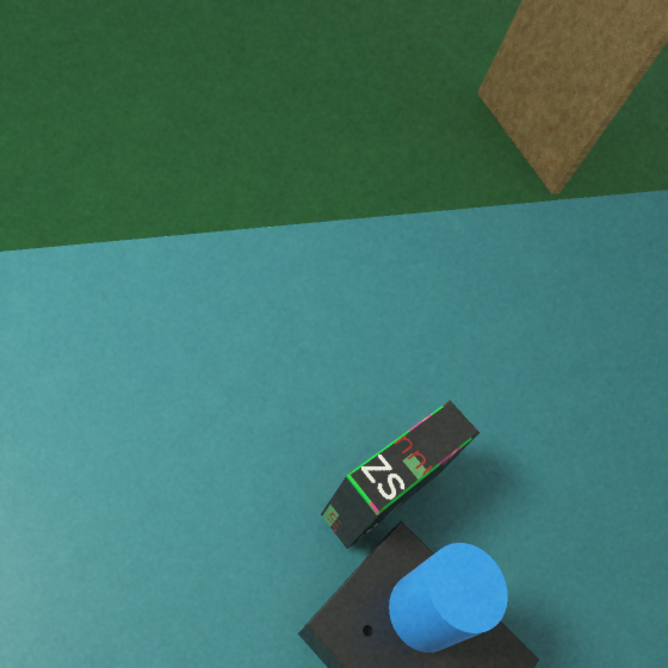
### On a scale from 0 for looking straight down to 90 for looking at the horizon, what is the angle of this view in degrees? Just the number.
38

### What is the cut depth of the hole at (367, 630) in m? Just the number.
0.005

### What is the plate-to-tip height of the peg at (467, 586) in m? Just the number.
0.042

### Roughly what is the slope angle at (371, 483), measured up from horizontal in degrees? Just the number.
0

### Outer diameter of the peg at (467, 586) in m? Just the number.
0.029

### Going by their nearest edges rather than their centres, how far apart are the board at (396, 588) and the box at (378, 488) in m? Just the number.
0.006

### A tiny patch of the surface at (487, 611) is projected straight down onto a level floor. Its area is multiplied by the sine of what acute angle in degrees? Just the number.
90

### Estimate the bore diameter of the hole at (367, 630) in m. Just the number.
0.004

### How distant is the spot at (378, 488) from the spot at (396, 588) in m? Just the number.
0.041

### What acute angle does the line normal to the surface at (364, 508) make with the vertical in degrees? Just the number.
89

